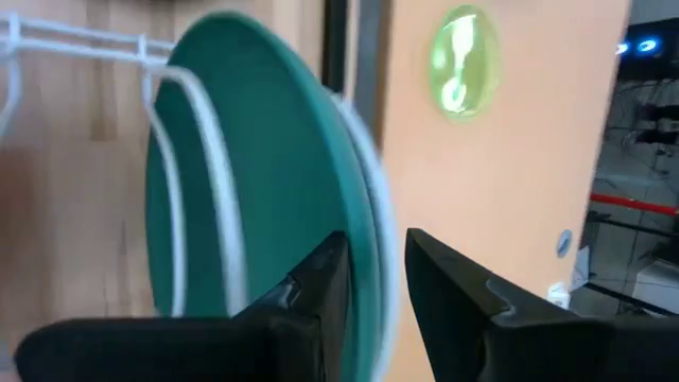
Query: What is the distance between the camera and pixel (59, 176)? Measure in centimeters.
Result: Estimated at 25.1 cm.
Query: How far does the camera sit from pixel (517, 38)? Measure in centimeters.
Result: Looks like 54.1 cm.
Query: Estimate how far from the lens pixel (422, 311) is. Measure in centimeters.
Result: Roughly 8.7 cm.
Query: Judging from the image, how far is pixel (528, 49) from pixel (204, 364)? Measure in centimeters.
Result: Straight line: 67.6 cm.
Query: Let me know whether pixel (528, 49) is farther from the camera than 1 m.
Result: no
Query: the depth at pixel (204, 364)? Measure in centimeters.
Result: Approximately 3.5 cm.
